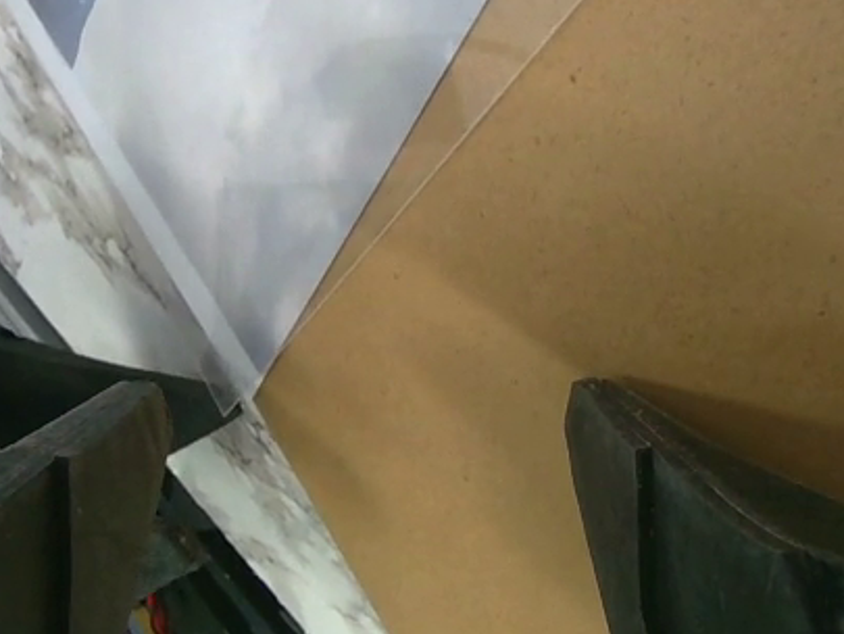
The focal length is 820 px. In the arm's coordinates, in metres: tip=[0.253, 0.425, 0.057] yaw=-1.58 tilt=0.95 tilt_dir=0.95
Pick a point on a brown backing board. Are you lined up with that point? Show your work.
Brown backing board: pixel (761, 194)
Where the gripper would land if it went straight down: (496, 343)
Gap right in the picture ≈ 0.051 m
Gap up in the picture ≈ 0.042 m
Picture right, in the arm's axes = (cos(yaw), sin(yaw)) = (cos(-1.58), sin(-1.58)) = (-0.009, -1.000)
Picture up, in the arm's axes = (-sin(yaw), cos(yaw)) = (1.000, -0.009)
Move = gap right * picture right + gap up * picture up = 0.051 * (-0.009, -1.000) + 0.042 * (1.000, -0.009) = (0.042, -0.051) m
Goal = tip + move = (0.253, 0.425) + (0.042, -0.051) = (0.295, 0.374) m
Distance to move = sqrt(0.042^2 + (-0.051)^2) = 0.066 m
Lined up (within 0.02 m)? 0.066 >= 0.02, so no
